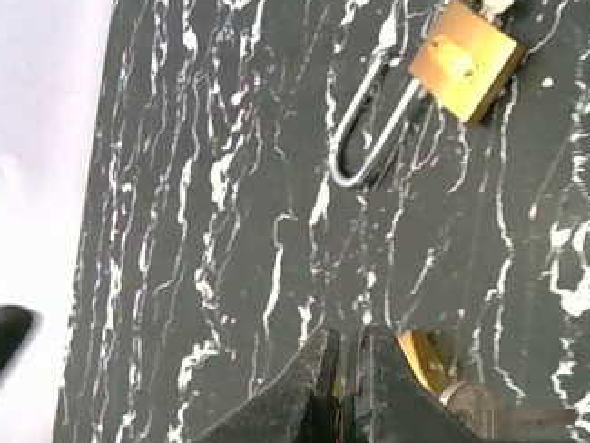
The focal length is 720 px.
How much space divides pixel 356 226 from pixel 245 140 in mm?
143

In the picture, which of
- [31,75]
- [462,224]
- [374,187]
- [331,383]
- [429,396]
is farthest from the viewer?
[31,75]

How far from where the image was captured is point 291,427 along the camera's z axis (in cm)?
9.0

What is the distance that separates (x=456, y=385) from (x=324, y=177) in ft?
0.546

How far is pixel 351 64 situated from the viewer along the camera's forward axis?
444 mm

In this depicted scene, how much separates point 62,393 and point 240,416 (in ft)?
2.317

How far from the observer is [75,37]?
769 mm

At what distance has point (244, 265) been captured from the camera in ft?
1.676

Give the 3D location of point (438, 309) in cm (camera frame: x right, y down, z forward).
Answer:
(7.4, 4.6, 36.2)

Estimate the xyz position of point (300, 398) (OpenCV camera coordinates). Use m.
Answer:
(0.001, 0.025, 0.100)

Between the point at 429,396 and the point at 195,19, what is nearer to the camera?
the point at 429,396

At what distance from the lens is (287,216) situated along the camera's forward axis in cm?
47.6

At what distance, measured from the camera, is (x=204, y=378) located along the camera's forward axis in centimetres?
53.5

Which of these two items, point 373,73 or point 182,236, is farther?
point 182,236

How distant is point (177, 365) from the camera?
0.569 metres

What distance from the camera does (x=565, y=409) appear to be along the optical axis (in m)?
0.296

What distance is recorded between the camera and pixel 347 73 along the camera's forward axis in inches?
17.56

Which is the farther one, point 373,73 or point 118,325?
point 118,325

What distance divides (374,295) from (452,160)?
8.9 cm

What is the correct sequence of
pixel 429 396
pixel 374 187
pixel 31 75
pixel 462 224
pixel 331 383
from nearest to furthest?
pixel 429 396, pixel 331 383, pixel 462 224, pixel 374 187, pixel 31 75

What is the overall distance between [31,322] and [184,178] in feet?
1.212

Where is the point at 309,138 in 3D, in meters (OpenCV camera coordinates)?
(0.010, -0.053, 0.469)

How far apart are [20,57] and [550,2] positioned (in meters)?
0.566
